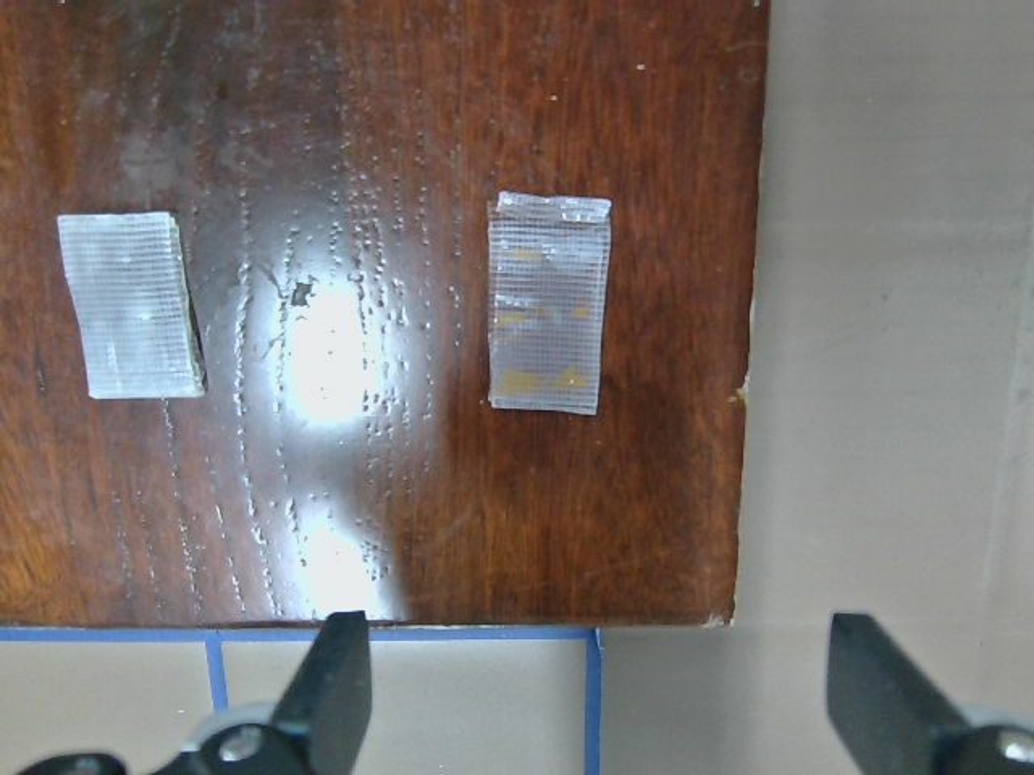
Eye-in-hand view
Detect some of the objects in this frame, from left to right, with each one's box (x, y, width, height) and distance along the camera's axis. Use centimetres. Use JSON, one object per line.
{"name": "brown wooden board", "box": [0, 0, 767, 625], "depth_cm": 20.6}
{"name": "white mesh patch", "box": [58, 213, 146, 186], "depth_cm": 21.1}
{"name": "white mesh patch", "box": [490, 192, 121, 223], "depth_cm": 21.0}

